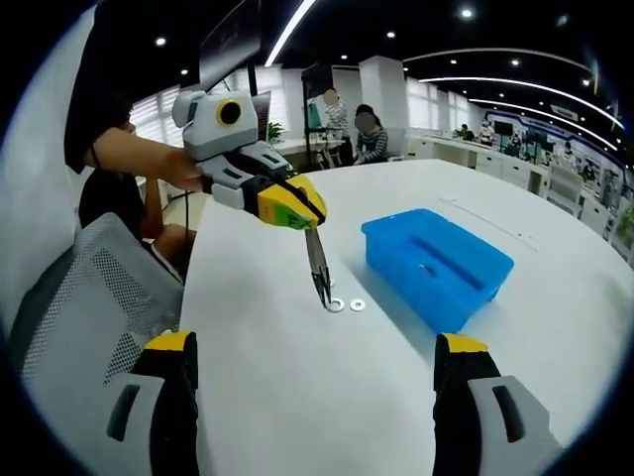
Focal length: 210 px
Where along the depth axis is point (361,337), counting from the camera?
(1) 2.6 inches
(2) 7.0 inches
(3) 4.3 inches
2
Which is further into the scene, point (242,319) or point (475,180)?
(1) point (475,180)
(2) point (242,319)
1
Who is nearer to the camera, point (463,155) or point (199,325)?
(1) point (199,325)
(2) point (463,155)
1
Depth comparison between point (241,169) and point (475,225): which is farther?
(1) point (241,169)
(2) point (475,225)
2
